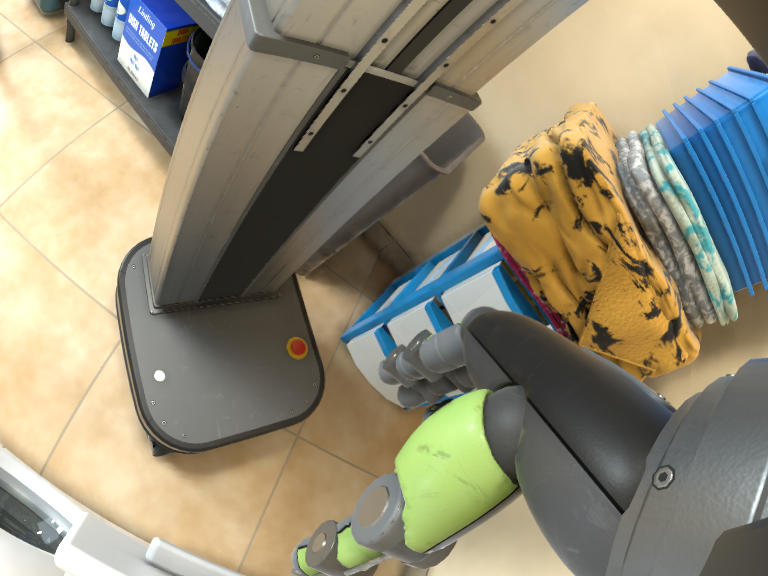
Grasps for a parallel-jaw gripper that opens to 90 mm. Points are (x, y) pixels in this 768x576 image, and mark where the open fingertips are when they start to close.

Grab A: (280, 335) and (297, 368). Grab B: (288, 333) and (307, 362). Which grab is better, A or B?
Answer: B

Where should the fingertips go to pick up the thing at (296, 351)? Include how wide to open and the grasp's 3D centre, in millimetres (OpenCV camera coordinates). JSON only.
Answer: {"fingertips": [[291, 335], [305, 359]], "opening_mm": 56, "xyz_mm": [-177, 123, 800]}

